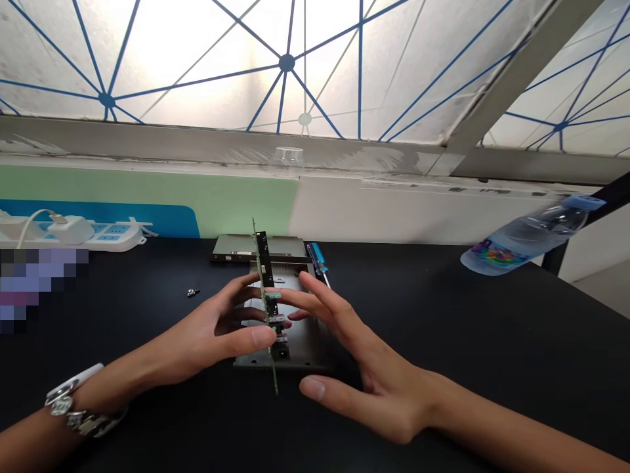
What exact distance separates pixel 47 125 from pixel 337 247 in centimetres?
105.0

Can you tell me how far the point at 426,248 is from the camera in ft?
1.887

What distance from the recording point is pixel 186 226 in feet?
1.201

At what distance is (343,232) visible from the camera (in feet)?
1.549

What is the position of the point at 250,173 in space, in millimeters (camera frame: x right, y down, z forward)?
(-104, -136, 320)

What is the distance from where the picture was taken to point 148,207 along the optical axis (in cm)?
32.1

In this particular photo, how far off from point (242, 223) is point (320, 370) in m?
0.318

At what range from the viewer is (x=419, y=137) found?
0.426m

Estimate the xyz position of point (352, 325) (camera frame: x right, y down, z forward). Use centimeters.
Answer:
(2.7, 9.0, 17.1)

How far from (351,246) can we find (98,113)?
576 mm

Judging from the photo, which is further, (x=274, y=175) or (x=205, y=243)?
(x=205, y=243)

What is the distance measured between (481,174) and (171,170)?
645 millimetres

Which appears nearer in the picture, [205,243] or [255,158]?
[255,158]

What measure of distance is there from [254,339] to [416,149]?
485mm

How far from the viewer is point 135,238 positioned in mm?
312

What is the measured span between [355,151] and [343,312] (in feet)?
1.208

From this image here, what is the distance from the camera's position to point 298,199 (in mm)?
383

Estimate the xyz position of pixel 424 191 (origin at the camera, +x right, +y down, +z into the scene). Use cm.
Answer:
(19.3, -11.1, 43.9)

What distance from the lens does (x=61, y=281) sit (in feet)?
1.011

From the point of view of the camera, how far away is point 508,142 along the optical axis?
0.538 m
